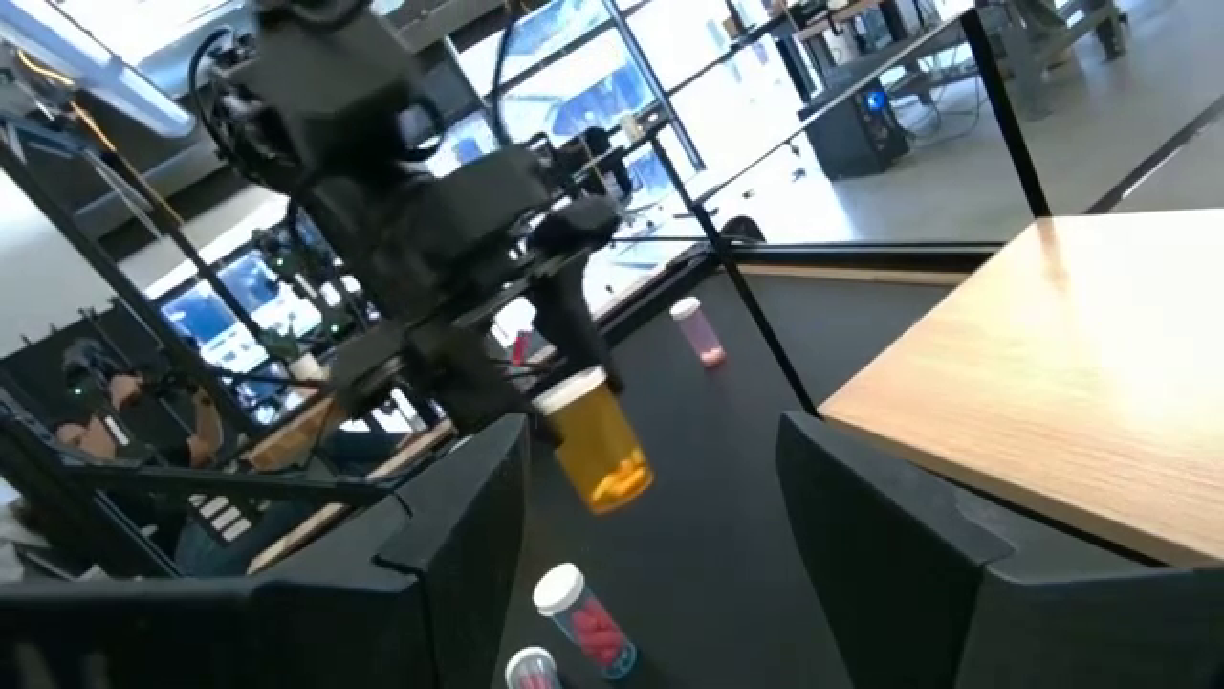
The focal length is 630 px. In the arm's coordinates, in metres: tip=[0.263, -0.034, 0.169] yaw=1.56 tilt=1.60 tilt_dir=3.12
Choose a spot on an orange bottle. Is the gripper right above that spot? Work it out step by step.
Orange bottle: at (597, 444)
Spot straight below the gripper: below the picture
Offset right in the picture ≈ -0.061 m
Offset up in the picture ≈ 0.179 m
Picture right, in the arm's axes = (cos(yaw), sin(yaw)) = (cos(1.56), sin(1.56)) = (0.011, 1.000)
Picture up, in the arm's axes = (-sin(yaw), cos(yaw)) = (-1.000, 0.011)
Move = offset right × picture right + offset up × picture up = -0.061 × (0.011, 1.000) + 0.179 × (-1.000, 0.011) = (-0.180, -0.059) m
New position = tip + move = (0.263, -0.034) + (-0.180, -0.059) = (0.083, -0.093) m
Distance to move = √((-0.180)² + (-0.059)²) = 0.189 m
Lined up (within 0.02 m)? 0.189 ≥ 0.02, so no
